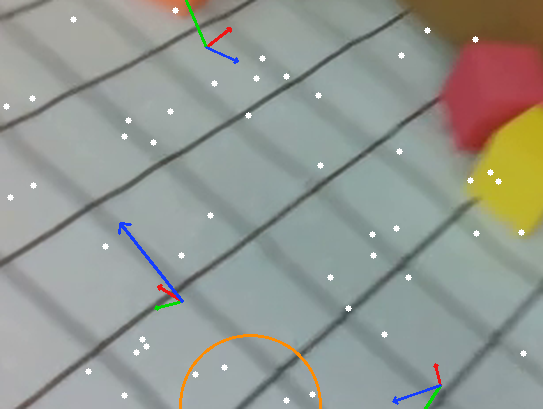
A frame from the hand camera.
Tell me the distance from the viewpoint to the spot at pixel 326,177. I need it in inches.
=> 17.3 inches
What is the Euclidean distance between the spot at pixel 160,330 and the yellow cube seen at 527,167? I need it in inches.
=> 6.4 inches
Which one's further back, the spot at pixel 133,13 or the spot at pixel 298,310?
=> the spot at pixel 133,13
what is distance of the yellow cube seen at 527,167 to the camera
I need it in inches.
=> 16.8 inches
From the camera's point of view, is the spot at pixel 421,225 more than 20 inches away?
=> no
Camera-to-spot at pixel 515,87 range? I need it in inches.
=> 17.8 inches
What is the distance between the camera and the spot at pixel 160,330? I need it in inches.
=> 14.8 inches
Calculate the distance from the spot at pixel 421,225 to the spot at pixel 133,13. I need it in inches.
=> 6.1 inches
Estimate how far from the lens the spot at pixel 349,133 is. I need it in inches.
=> 18.1 inches
